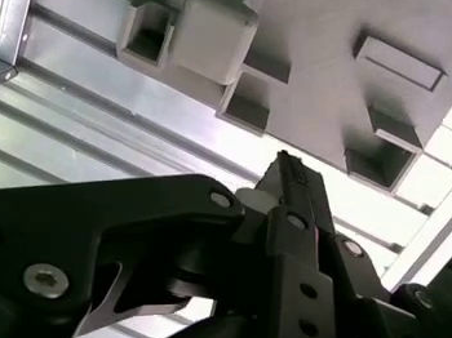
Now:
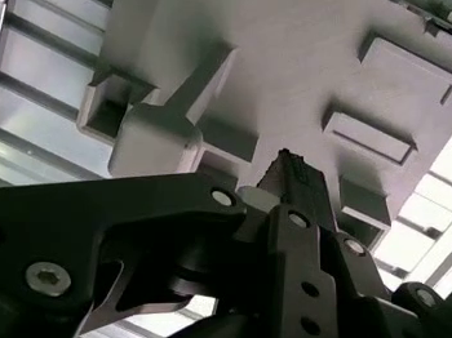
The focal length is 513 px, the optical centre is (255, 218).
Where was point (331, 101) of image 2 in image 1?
[362, 29]
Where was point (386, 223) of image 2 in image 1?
[418, 148]
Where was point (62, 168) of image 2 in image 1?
[94, 103]
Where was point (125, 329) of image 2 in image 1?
hidden
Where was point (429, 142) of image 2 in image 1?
out of view
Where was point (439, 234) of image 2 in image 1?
out of view
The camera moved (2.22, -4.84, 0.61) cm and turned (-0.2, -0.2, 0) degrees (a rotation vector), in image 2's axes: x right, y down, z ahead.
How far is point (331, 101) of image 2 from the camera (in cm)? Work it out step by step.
Match in image 1: (362, 29)
Lens distortion: small
With the camera's turn undone = (362, 29) rotated by (0.2, 0.2, 0) degrees = (364, 27)
Shift in y = 27 - 101 = -74 px
Pixels from centre = 27 - 218 = -191 px
Depth = (focal length × move down - pixels from centre × move ahead) / shift = (513 × (-4.84) - (-191) × 0.61) / (-74) = (-2482.92 - (-116.51)) / (-74) = -2366.41 / (-74) = 32.0 cm
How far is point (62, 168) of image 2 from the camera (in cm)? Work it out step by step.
Match in image 1: (94, 103)
Lens distortion: small
With the camera's turn undone = (94, 103) rotated by (0.2, 0.2, 0) degrees = (96, 101)
Shift in y = 101 - 168 = -67 px
Pixels from centre = 101 - 218 = -117 px
Depth = (focal length × move down - pixels from centre × move ahead) / shift = (513 × (-4.84) - (-117) × 0.61) / (-67) = (-2482.92 - (-71.37)) / (-67) = -2411.55 / (-67) = 36.0 cm
